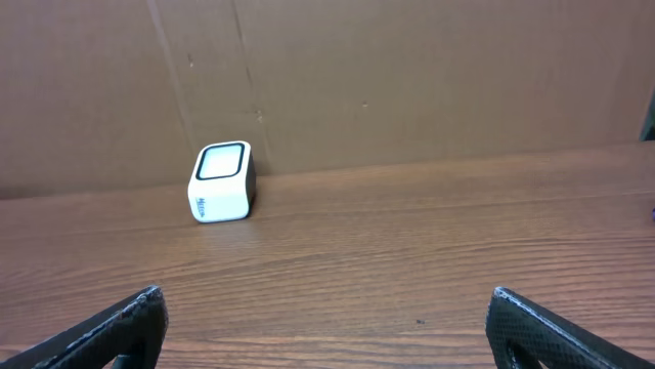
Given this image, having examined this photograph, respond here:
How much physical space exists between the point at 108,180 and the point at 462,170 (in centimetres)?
70.4

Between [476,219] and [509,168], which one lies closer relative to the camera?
[476,219]

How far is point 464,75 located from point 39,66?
756mm

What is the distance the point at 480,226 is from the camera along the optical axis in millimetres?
420

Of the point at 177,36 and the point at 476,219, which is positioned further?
the point at 177,36

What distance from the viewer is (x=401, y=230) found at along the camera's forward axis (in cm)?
43.5

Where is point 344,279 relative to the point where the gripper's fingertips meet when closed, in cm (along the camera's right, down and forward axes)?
(2.2, 7.1, 27.2)

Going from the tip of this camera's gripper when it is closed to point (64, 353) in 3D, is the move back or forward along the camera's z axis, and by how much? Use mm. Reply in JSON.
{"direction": "back", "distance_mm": 35}

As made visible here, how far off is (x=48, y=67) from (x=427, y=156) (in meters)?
0.715

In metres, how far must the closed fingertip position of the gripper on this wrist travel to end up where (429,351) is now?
0.226

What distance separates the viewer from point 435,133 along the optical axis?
600 millimetres

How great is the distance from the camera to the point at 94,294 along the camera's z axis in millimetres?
397

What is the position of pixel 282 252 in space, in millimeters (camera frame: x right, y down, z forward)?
(-53, 89, 424)

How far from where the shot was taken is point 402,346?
282 millimetres

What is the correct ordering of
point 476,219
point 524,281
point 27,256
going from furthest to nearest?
point 27,256 > point 476,219 > point 524,281

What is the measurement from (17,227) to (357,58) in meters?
0.674

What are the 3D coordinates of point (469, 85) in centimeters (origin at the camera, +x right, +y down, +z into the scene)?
(24.4, -16.5, 55.8)

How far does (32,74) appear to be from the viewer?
0.609m

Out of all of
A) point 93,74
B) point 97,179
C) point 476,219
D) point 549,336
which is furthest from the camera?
point 97,179

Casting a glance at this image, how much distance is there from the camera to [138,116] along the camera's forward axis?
62.9 cm

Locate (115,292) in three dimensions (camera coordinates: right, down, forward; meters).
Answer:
(-0.252, 0.132, 0.396)

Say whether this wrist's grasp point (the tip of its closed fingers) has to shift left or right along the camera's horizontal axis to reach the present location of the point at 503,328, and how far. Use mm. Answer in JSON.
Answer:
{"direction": "right", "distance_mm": 47}

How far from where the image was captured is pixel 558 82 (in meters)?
0.545

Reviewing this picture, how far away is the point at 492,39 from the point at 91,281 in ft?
2.218

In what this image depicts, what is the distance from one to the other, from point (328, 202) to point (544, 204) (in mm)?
303

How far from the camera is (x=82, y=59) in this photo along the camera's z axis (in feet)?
1.935

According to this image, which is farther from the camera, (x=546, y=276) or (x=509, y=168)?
(x=509, y=168)
